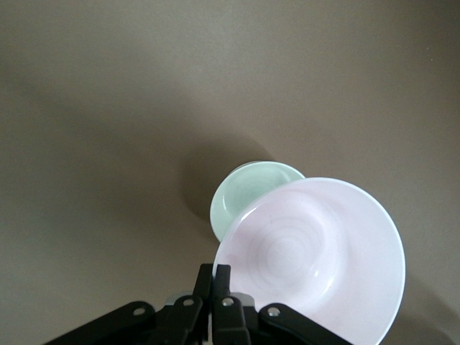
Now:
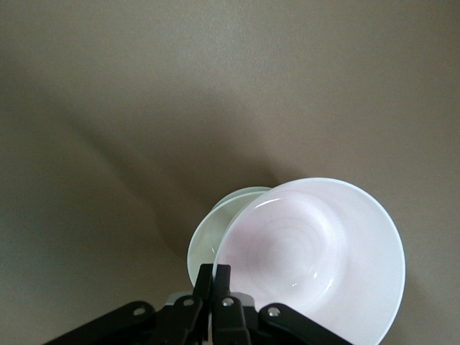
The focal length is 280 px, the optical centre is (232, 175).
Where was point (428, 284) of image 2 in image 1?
[397, 224]
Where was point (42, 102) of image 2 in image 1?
[99, 111]
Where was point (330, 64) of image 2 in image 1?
[303, 63]
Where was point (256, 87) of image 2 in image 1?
[251, 85]
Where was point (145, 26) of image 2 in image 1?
[168, 50]
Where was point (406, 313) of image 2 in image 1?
hidden
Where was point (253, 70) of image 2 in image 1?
[247, 73]
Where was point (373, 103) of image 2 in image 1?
[338, 89]
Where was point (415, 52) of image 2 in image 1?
[364, 49]
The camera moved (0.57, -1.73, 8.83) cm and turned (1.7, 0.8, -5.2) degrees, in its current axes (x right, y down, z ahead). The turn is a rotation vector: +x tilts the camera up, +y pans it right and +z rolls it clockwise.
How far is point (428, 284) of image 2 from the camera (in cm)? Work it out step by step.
In image 1: (397, 224)
Lens distortion: small
With the camera's turn undone = (397, 224) rotated by (-1.7, -0.8, 5.2) degrees = (387, 247)
Parallax in x = 387 - 428 = -41 px
Pixels from centre = 387 - 232 = 155 px
Depth = (focal length * move right - pixels from centre * move ahead) / parallax = (280 * 0.57 - 155 * 8.83) / (-41) = (159.6 - 1368.65) / (-41) = -1209.05 / (-41) = 29.5 cm
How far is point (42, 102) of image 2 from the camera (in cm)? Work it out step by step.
In image 1: (99, 111)
Lens distortion: small
With the camera's turn undone = (99, 111) rotated by (-1.7, -0.8, 5.2) degrees = (101, 107)
Parallax in x = 101 - 42 = 59 px
Pixels from centre = 101 - 232 = -131 px
Depth = (focal length * move right - pixels from centre * move ahead) / parallax = (280 * 0.57 - (-131) * 8.83) / 59 = (159.6 - (-1156.73)) / 59 = 1316.33 / 59 = 22.3 cm
